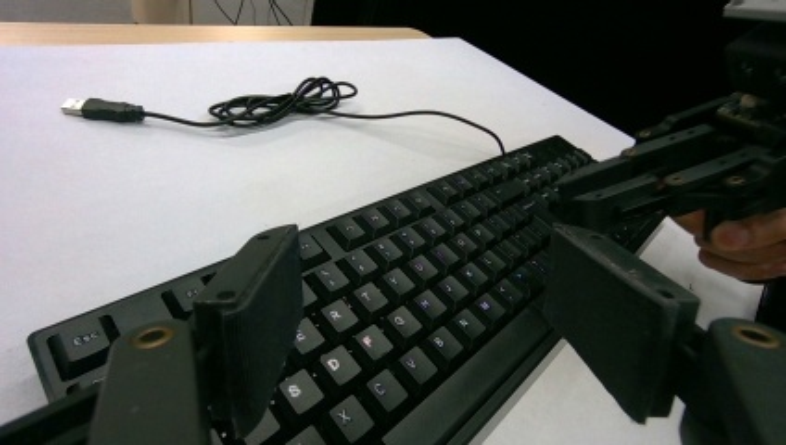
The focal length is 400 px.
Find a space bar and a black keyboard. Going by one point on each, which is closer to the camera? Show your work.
Space bar: at (440, 414), depth ≈ 16.3 cm
Black keyboard: at (427, 336), depth ≈ 19.2 cm
Comparison: 16.3 < 19.2
Closer to the camera: space bar
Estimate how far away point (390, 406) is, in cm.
15.7
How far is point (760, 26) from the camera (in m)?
0.192
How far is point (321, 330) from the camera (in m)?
0.176
